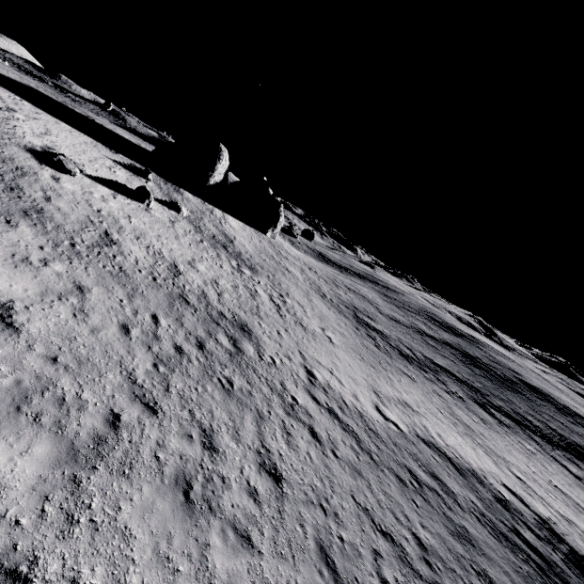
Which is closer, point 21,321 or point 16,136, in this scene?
point 21,321

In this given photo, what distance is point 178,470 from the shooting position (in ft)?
24.4

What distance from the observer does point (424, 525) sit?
10701mm

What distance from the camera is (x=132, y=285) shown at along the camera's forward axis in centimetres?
1335

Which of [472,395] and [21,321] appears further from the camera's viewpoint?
[472,395]

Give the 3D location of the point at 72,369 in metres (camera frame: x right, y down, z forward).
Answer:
(-5.86, 2.06, 8.09)

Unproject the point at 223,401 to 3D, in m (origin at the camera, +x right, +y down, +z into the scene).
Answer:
(-2.40, 3.81, 10.54)

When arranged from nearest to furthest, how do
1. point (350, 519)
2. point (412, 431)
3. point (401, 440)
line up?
point (350, 519) → point (401, 440) → point (412, 431)

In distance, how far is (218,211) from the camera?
127ft

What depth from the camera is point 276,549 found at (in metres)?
7.15

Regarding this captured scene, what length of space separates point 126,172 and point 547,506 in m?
37.8

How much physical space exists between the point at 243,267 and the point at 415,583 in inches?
894

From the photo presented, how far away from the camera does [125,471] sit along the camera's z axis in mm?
6707

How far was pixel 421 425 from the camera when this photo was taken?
1825cm

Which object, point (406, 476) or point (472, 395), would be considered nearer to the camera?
point (406, 476)

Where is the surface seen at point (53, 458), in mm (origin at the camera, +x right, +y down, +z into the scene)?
(-4836, 3370, 6127)

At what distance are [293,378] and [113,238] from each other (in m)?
11.9

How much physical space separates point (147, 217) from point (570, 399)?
6914 cm

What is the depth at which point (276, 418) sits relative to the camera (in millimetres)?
11428

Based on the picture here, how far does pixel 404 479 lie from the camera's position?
41.1 feet

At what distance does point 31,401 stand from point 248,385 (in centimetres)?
694

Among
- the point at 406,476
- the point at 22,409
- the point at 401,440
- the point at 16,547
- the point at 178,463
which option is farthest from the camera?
the point at 401,440

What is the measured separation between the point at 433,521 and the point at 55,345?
14.0 m
